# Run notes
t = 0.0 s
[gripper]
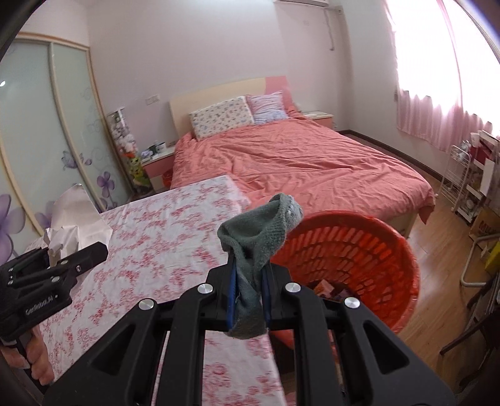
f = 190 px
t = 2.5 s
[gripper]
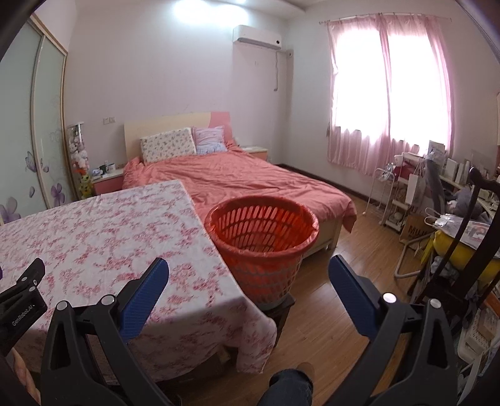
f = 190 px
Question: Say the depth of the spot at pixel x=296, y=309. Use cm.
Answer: Approx. 94.4 centimeters.

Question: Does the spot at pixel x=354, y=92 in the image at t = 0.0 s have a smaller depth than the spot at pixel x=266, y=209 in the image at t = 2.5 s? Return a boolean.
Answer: False

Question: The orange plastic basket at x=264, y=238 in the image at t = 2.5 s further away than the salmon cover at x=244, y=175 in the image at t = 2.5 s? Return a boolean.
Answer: False

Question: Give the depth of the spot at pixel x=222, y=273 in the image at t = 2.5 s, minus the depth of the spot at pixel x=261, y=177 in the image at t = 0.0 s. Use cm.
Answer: -74.3 centimeters.

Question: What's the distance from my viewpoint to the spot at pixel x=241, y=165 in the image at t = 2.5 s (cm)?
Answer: Approx. 186.0 centimeters.

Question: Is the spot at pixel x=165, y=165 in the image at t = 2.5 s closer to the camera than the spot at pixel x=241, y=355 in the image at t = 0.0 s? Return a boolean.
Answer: False

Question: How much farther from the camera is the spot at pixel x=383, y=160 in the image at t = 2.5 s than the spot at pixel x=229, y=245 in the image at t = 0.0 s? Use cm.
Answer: 171.5 centimeters.

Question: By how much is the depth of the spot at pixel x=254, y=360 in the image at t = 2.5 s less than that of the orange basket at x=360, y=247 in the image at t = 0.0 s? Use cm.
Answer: 6.2 centimeters.

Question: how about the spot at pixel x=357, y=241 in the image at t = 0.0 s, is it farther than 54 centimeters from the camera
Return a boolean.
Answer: False

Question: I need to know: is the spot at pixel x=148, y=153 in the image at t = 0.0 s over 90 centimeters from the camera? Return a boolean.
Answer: True

